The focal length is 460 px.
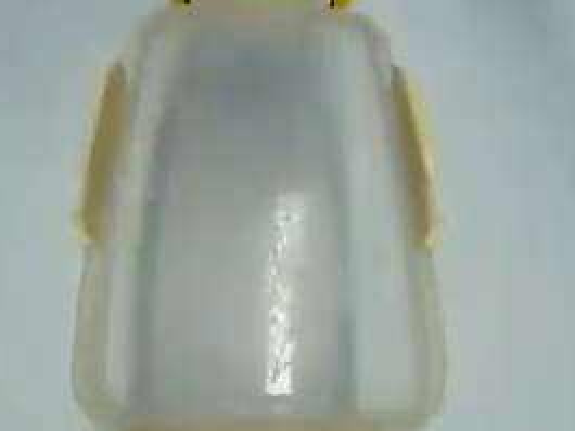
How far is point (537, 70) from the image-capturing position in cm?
35.6

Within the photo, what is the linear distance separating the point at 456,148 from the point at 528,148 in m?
0.070

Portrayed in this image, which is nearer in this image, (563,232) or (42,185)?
(42,185)

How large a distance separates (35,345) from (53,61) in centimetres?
19.0

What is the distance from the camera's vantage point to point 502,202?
289 millimetres

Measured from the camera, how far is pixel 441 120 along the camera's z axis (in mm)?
306

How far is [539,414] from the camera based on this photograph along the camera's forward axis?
235 millimetres

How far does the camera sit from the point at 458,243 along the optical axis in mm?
270

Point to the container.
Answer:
(259, 241)

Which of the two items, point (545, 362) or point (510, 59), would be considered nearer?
point (545, 362)

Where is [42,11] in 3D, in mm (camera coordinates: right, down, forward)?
(-184, -161, 291)

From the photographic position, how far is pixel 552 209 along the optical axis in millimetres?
296

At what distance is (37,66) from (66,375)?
0.207 meters

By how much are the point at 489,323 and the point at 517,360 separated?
31mm

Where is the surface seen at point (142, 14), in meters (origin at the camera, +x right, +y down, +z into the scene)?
(-0.103, -0.150, 0.301)

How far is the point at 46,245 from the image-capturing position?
0.226 m

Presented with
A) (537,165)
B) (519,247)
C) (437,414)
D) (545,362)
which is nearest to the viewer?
(437,414)

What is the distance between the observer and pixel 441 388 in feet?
0.742
